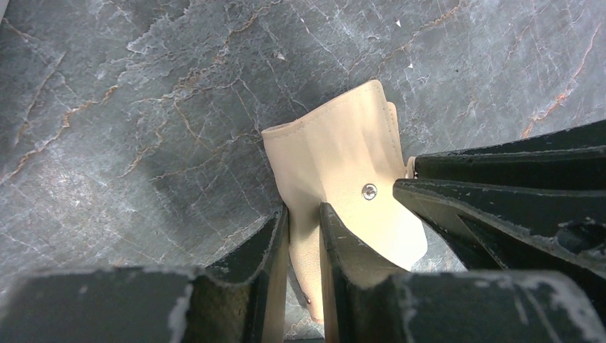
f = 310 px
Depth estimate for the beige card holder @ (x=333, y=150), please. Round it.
14 cm.
